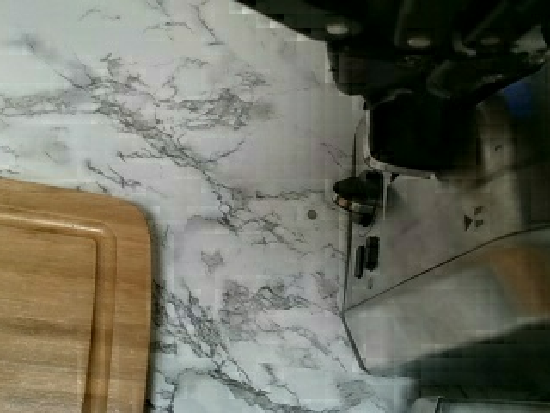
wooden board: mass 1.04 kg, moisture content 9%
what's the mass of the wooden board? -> 1.04 kg
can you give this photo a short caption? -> a kitchen counter seen from above
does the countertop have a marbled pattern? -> yes, it has dark veins running across a pale surface.
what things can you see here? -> a wooden board, a marbled countertop, a silvery appliance and some dark gripper parts.
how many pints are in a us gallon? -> 8 pints
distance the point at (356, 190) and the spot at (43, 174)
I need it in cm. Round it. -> 17 centimetres
